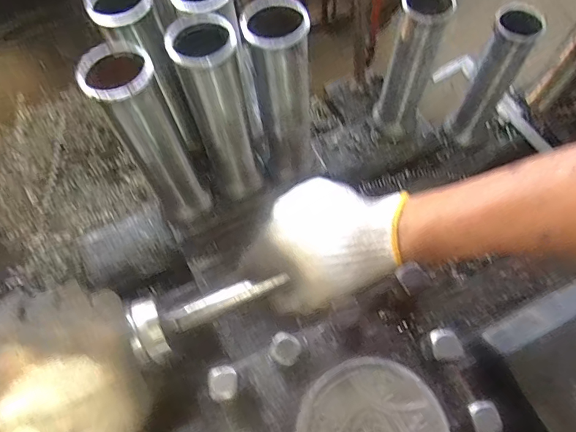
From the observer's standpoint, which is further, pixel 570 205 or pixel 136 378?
pixel 136 378

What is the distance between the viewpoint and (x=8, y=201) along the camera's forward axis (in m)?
1.095

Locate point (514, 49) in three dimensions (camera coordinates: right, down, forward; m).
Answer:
(0.240, -0.176, 0.448)

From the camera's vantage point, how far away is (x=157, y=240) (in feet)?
1.677

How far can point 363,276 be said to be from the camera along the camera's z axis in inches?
11.53

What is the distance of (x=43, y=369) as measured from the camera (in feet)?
0.893

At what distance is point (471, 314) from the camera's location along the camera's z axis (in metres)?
0.492

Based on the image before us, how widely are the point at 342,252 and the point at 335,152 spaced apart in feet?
0.946

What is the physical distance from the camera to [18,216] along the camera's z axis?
3.504 feet

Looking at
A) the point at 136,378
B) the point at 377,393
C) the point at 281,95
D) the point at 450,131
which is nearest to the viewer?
the point at 377,393

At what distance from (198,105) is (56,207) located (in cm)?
84.1

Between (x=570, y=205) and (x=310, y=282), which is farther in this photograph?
(x=310, y=282)

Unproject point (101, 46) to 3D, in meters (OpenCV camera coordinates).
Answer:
(-0.136, -0.124, 0.322)

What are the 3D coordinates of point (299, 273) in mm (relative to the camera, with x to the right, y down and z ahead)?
(8, 41, 304)

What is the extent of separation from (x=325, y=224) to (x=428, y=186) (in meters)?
0.311

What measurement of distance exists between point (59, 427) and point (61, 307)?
81 millimetres

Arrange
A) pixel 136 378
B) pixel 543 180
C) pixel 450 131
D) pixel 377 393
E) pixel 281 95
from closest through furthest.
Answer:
pixel 377 393 → pixel 543 180 → pixel 136 378 → pixel 281 95 → pixel 450 131

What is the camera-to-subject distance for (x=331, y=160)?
0.556m

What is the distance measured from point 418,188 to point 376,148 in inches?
3.09

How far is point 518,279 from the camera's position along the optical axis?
0.506 meters

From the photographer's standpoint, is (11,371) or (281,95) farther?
(281,95)

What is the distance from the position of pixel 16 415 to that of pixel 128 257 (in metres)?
0.258

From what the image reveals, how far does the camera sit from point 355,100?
0.605 metres
